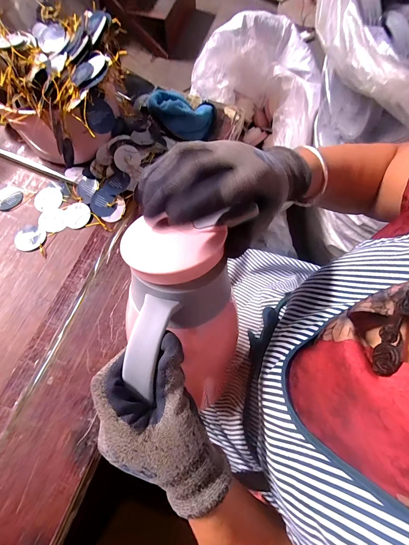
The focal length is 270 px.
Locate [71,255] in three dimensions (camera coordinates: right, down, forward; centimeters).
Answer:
(-24.1, -3.0, 49.2)

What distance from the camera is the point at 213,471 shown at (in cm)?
21.3

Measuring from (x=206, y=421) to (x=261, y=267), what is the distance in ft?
0.947

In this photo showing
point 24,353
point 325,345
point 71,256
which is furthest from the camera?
point 71,256

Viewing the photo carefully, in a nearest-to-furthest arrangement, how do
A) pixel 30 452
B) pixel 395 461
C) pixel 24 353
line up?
pixel 395 461 → pixel 30 452 → pixel 24 353

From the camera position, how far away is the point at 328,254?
2.889 feet

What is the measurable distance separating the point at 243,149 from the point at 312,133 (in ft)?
2.059

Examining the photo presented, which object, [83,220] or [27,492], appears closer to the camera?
[27,492]

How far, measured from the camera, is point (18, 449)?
381 mm

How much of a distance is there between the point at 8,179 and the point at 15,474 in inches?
19.87

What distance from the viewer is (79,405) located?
0.402 m

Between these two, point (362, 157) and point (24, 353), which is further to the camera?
point (24, 353)

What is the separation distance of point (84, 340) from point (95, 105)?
36.8cm

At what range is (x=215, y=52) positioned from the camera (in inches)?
25.60

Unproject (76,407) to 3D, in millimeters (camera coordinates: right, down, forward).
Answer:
(-189, 199, 402)

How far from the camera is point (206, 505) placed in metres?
0.202

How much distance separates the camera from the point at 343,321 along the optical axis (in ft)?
0.712

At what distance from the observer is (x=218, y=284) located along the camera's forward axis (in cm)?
25.5

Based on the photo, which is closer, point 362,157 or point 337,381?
point 337,381

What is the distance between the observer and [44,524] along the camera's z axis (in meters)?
0.353

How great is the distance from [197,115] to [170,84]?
4.889ft

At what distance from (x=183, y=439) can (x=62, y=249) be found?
1.363 ft

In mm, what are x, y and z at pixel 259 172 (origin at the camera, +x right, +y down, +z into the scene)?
(44, -80, 216)
